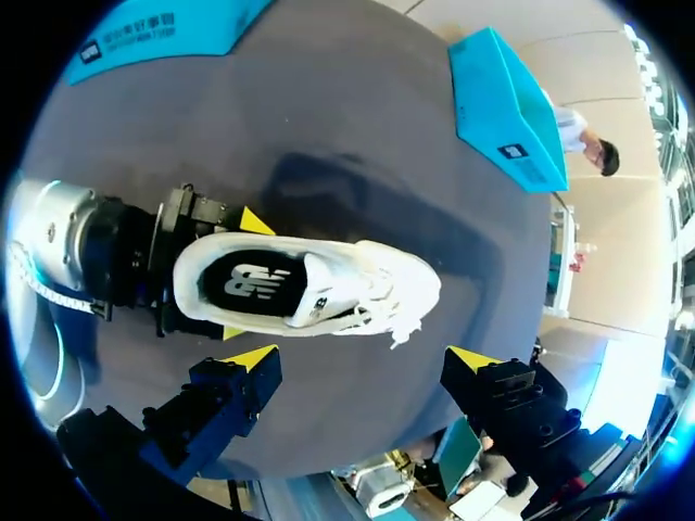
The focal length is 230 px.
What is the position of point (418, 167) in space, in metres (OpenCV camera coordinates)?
(0.084, -0.150, 0.316)

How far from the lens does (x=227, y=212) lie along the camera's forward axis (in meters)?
0.17

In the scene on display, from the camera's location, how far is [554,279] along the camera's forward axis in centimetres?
121.4

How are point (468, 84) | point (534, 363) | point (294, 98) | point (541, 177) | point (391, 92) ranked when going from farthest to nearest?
point (534, 363)
point (541, 177)
point (468, 84)
point (391, 92)
point (294, 98)

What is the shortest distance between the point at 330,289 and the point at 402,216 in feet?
0.63

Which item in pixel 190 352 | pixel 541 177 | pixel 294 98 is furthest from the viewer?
pixel 541 177

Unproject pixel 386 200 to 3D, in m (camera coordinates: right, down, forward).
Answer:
(0.030, -0.089, 0.295)

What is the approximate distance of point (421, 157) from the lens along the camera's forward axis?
1.042ft

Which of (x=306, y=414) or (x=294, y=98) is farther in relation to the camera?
(x=306, y=414)

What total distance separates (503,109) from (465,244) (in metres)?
0.26

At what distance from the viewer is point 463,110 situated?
33.4 centimetres

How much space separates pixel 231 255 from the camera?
177mm

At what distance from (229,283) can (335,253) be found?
100 millimetres

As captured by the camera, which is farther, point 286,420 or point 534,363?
point 534,363

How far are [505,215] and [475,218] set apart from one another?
0.14 m

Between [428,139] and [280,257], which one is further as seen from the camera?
[428,139]

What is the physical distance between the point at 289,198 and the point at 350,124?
0.13 m

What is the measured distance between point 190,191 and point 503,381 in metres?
0.24

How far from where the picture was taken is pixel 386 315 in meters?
0.21

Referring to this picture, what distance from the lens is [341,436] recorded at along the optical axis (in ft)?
0.98

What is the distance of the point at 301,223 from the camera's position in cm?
24.6

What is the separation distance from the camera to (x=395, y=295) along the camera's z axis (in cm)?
21.9

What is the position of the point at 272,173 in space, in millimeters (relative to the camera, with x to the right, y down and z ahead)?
(-100, -103, 222)
